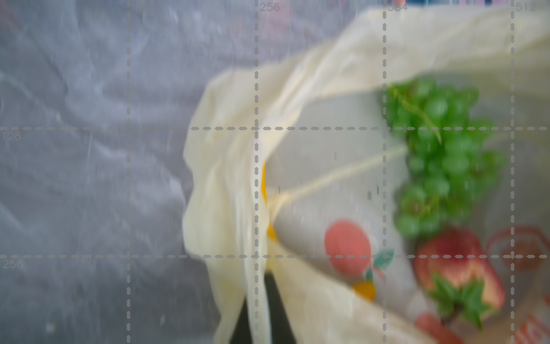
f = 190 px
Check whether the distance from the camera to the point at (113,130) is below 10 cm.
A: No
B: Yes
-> A
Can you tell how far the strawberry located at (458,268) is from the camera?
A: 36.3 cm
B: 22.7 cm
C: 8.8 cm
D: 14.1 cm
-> D
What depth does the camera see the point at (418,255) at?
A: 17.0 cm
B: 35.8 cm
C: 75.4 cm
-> A
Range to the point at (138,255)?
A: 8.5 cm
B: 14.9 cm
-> B
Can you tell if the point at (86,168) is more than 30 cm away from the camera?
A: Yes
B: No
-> B
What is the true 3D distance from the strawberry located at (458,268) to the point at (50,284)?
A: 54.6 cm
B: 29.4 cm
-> B
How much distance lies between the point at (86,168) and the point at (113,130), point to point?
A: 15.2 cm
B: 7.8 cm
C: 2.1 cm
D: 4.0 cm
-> D
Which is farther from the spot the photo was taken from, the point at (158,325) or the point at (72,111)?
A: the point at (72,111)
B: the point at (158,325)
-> A
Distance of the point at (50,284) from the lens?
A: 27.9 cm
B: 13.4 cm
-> B
